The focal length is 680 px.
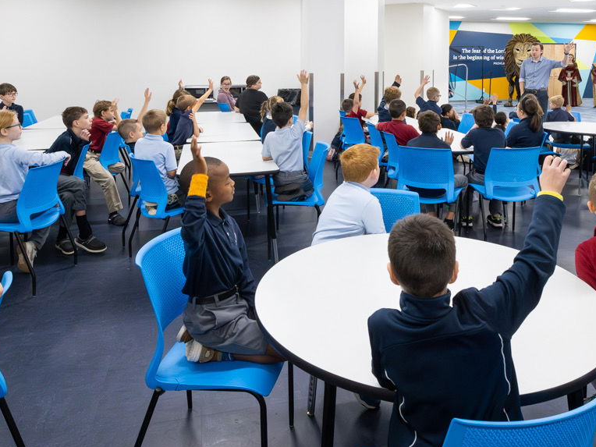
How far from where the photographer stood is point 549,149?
716cm

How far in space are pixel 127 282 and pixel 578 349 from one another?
352 centimetres

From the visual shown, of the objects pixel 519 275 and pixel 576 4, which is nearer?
pixel 519 275

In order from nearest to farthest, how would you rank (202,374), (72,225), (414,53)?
1. (202,374)
2. (72,225)
3. (414,53)

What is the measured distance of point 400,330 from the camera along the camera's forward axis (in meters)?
1.43

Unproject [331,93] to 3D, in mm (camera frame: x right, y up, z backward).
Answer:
(510, 1923, -10072)

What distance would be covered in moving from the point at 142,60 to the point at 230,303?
441 inches

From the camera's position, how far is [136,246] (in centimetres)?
552

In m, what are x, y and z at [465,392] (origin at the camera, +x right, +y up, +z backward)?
(0.35, -0.35, -1.41)

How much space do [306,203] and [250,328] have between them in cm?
292

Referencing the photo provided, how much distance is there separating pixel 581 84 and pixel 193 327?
22970mm

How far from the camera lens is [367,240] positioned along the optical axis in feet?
9.19

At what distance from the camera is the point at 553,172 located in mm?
1739

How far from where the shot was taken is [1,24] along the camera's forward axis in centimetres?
1208

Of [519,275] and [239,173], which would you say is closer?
[519,275]

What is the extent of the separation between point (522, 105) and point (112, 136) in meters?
3.85

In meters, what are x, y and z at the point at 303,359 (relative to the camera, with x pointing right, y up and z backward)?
(0.01, -0.33, -1.65)

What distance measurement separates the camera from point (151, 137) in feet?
17.4

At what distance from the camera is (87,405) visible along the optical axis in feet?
9.64

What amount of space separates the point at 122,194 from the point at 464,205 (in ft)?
12.8

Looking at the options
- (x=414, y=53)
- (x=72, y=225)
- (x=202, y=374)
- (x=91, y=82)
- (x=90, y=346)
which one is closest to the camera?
(x=202, y=374)

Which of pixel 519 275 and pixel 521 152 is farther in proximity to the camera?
pixel 521 152

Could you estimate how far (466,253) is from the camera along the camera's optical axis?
8.52 ft
